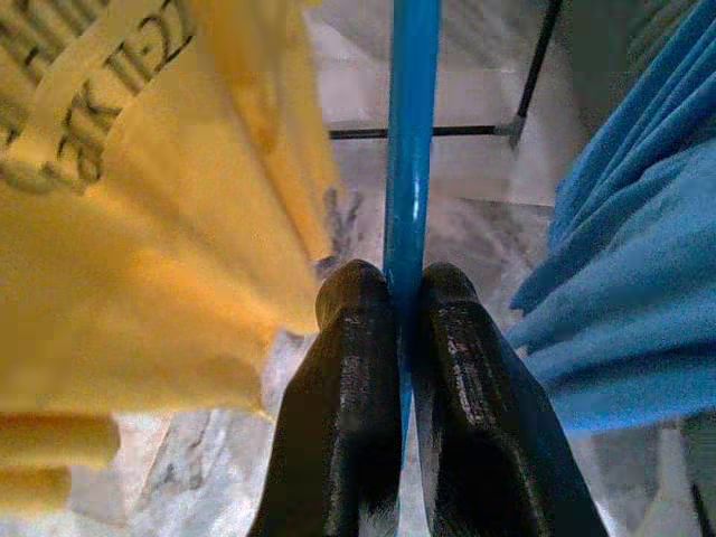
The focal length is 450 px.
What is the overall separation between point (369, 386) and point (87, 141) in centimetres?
20.8

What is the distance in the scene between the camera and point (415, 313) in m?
0.09

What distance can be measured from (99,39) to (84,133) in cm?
4.2

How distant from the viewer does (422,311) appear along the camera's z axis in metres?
0.08

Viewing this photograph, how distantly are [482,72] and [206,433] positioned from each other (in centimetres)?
86.0

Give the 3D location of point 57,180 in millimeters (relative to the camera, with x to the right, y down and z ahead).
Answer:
(-135, -38, 206)

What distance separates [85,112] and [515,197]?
0.79 meters

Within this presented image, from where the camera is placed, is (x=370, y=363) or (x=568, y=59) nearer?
(x=370, y=363)

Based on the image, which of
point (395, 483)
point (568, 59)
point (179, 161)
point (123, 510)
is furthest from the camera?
point (568, 59)

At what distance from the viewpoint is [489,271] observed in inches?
32.61

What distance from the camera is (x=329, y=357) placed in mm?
66

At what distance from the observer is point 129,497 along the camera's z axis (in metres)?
0.73

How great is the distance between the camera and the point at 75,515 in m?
0.72

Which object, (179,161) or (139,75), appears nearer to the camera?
(139,75)

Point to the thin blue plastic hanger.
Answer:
(413, 124)

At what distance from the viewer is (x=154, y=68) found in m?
0.21

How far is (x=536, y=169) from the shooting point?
34.58 inches

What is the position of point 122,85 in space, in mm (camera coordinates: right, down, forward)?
(-107, -82, 208)
